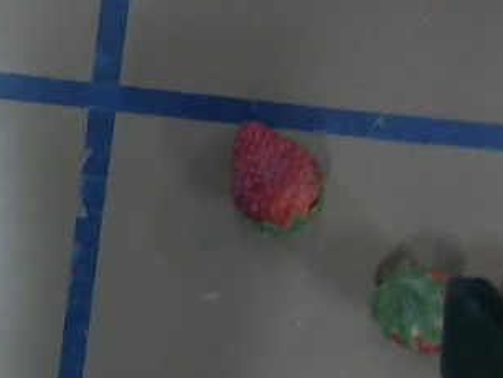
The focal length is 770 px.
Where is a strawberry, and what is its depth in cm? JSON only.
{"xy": [276, 169], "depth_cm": 25.7}
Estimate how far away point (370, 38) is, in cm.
27.0
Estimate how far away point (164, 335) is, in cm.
30.0
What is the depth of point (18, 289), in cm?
29.4
